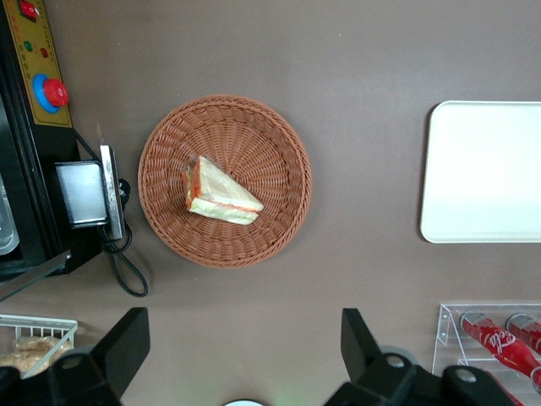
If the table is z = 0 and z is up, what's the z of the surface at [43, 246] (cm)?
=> 13.6 cm
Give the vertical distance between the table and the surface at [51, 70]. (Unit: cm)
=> 4.2 cm
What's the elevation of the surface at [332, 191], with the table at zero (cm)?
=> 0.0 cm
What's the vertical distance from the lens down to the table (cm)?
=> 60.7 cm
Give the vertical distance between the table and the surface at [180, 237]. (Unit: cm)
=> 4.0 cm
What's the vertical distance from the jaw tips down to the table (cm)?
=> 45.6 cm
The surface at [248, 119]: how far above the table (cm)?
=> 2.7 cm
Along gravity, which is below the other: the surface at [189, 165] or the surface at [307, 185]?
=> the surface at [189, 165]
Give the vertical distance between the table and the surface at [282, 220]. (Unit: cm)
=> 3.0 cm
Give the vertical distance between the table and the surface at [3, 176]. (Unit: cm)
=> 13.8 cm
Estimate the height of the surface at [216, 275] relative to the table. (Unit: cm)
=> 0.0 cm
